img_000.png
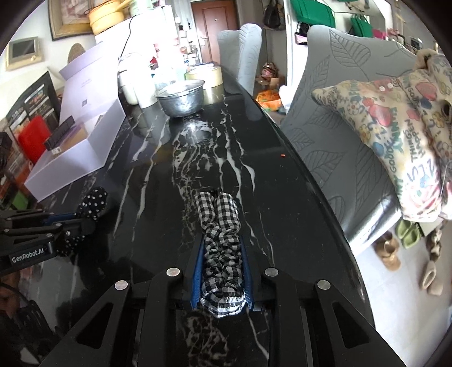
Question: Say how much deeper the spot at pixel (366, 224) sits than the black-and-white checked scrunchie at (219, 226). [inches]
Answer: approx. 3.4 in

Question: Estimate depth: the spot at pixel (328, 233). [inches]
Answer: approx. 5.0 in

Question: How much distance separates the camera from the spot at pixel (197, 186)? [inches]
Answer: approx. 7.0 in

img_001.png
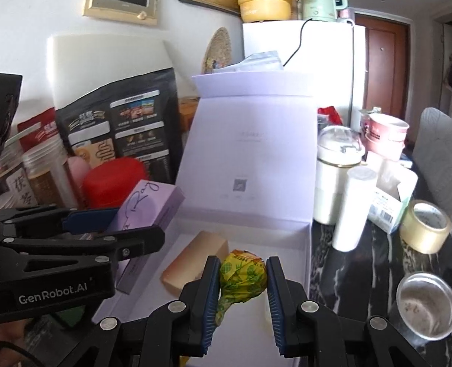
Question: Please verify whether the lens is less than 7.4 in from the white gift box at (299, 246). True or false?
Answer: false

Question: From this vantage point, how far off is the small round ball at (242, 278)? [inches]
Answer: approx. 4.1 in

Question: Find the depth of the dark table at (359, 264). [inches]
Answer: approx. 11.4 in

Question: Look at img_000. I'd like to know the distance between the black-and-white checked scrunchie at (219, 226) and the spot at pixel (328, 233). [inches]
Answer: approx. 3.7 in

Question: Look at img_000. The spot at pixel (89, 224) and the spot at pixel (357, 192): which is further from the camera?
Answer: the spot at pixel (357, 192)

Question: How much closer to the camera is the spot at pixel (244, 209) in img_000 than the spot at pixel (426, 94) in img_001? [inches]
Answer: 70.5 in

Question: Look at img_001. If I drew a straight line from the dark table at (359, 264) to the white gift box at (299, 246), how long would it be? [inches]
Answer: approx. 4.1 in

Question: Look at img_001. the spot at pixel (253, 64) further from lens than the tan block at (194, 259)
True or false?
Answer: true

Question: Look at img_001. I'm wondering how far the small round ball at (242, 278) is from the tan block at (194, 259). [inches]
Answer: approx. 7.8 in

